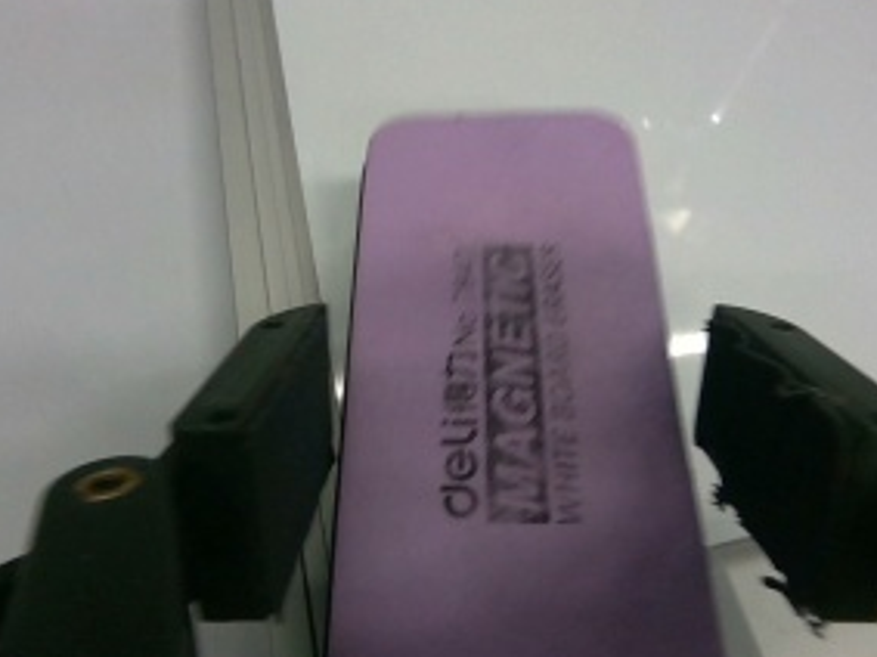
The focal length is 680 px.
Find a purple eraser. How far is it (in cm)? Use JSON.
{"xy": [522, 587], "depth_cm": 7.9}
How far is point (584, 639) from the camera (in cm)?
7.7
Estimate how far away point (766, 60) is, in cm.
20.0
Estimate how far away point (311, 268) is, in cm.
14.9
